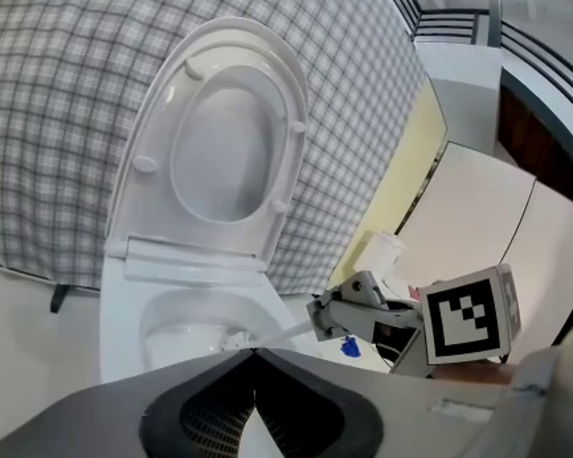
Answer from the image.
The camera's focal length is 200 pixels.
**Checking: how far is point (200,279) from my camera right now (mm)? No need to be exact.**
361 mm

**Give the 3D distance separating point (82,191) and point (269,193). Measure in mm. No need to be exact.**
563 mm

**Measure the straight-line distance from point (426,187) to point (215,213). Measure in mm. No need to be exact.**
2020 mm

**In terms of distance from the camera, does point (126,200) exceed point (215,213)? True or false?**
false

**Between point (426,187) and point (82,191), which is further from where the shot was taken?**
point (426,187)

